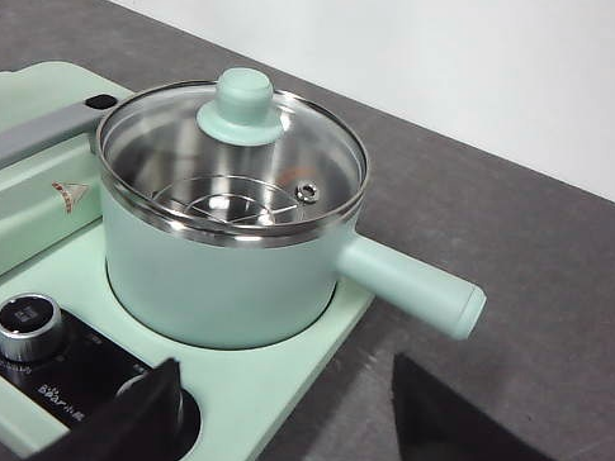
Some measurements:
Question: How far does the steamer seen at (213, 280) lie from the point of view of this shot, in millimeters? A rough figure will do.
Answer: roughly 292 mm

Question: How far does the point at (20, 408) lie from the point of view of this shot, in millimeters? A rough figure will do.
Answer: roughly 277 mm

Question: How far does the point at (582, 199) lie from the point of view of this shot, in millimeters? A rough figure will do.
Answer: roughly 642 mm

